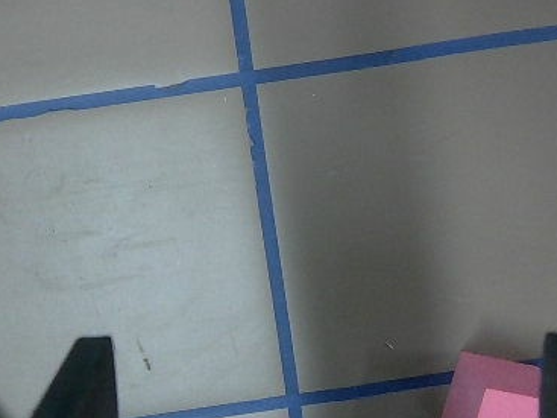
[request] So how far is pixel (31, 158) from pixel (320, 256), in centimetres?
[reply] Close to 21.1 cm.
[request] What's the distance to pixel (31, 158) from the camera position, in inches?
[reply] I'd say 19.1 in.
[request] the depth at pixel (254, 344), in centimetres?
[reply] That's 51.7 cm.
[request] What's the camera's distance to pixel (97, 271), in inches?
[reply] Somewhere near 19.8 in.
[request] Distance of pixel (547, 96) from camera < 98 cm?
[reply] yes
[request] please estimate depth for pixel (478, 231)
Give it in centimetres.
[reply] Around 50.4 cm.
